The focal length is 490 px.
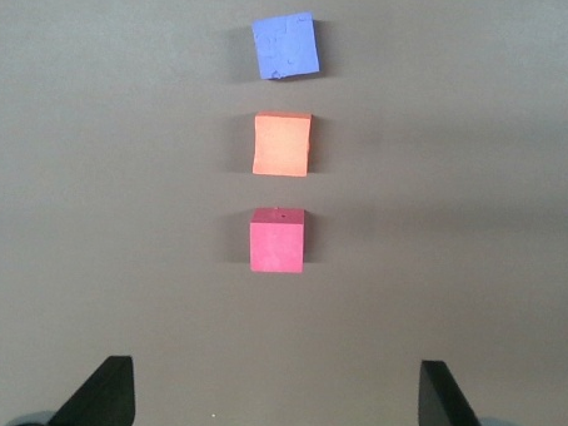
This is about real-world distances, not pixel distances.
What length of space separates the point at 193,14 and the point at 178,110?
0.109 m

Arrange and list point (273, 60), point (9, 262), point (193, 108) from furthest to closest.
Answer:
point (9, 262)
point (193, 108)
point (273, 60)

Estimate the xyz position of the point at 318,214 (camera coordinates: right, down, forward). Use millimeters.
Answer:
(43, 2, 601)

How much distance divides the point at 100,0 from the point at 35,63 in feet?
0.350

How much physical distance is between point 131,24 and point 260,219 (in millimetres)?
264

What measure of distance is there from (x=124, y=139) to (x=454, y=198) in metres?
0.406

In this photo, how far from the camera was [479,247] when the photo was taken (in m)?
0.601

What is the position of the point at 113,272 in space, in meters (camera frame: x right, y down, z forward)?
(-0.219, 0.076, 0.636)

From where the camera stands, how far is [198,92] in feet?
1.863

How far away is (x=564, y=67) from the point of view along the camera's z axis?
1.759 ft

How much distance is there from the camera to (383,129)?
568 mm

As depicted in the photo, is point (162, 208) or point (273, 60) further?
point (162, 208)

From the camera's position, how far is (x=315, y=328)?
2.113 feet

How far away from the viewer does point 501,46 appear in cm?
53.5

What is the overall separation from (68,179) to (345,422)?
49.2 centimetres

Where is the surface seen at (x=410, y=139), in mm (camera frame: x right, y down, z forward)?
(151, -87, 569)

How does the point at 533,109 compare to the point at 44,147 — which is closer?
the point at 533,109

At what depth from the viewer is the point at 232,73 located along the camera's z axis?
1.836 feet

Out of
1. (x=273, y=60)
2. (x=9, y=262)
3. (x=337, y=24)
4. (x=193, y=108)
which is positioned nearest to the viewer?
(x=273, y=60)

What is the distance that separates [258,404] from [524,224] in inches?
16.89

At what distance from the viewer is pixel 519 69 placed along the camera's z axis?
54.0 cm

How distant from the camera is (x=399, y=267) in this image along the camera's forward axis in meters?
0.614

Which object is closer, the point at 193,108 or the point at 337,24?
the point at 337,24
